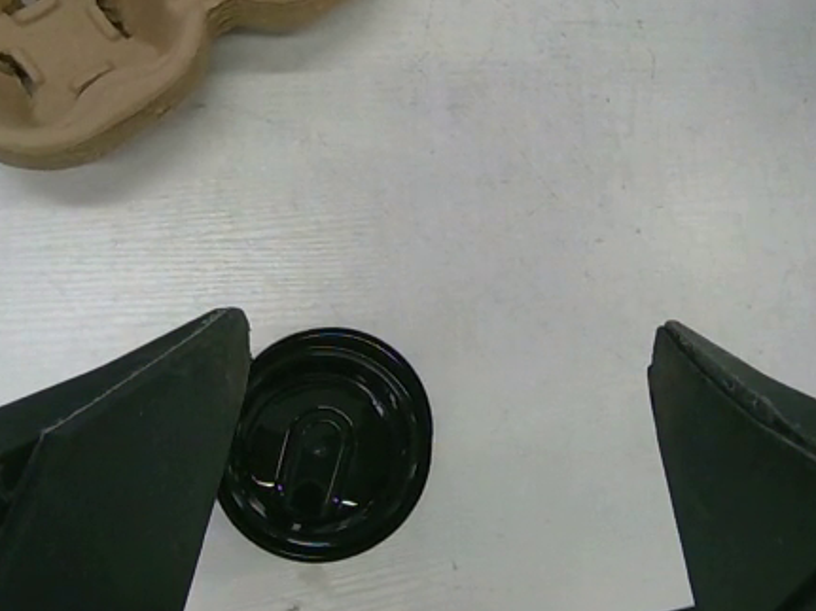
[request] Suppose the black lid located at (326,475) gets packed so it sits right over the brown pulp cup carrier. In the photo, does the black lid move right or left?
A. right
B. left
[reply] B.
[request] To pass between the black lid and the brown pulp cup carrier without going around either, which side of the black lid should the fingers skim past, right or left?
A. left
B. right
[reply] A.
